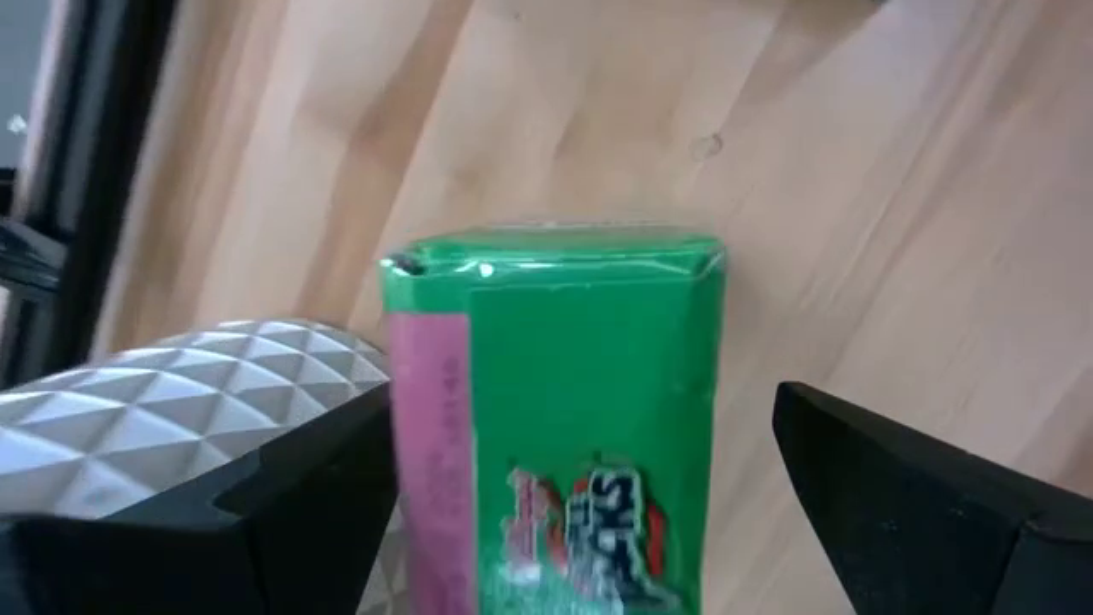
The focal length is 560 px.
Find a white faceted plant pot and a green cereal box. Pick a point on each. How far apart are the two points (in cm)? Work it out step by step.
White faceted plant pot: at (171, 410), depth ≈ 12.8 cm
Green cereal box: at (564, 426), depth ≈ 6.8 cm
Gap in the image plane ≈ 9.1 cm
Depth gap = 12.8 − 6.8 = 6.0 cm
Total distance = √(gap in the image plane² + depth gap²) = √(9.1² + 6.0²) = 10.9 cm
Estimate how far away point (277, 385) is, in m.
0.155
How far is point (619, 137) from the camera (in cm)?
17.5
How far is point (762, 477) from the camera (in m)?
0.192
